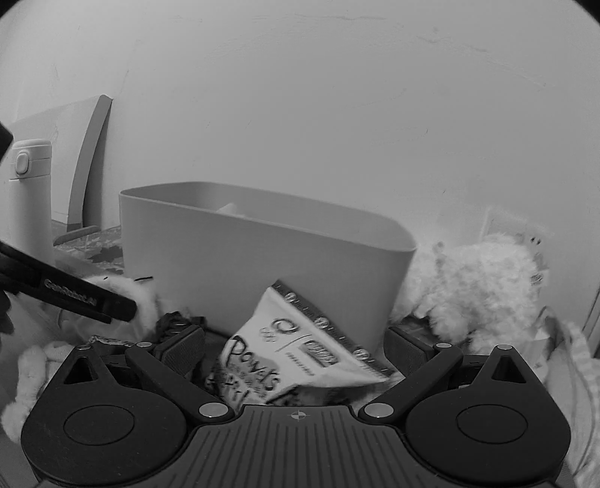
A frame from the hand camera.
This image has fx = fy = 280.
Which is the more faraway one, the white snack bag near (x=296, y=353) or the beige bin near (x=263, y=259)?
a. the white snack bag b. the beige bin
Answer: b.
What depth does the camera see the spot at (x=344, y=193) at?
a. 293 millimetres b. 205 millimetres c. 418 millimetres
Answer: c.
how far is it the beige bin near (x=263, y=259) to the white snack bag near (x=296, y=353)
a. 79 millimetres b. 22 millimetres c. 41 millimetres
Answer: a.
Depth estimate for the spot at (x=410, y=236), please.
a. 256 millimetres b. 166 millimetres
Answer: a.
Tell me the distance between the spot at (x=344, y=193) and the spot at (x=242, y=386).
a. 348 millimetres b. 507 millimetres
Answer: a.
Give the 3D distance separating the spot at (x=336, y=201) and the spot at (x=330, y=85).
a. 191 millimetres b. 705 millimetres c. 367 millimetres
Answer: a.
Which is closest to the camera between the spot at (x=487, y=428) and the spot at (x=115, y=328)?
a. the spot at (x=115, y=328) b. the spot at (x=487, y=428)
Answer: b.
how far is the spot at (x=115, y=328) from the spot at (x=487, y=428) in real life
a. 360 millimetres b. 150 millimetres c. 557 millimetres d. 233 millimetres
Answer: d.
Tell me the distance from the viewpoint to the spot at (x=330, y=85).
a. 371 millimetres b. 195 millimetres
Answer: a.
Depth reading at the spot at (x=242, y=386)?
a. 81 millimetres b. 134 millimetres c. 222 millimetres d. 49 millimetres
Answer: b.
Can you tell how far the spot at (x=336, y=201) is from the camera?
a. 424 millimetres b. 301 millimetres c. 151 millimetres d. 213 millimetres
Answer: a.
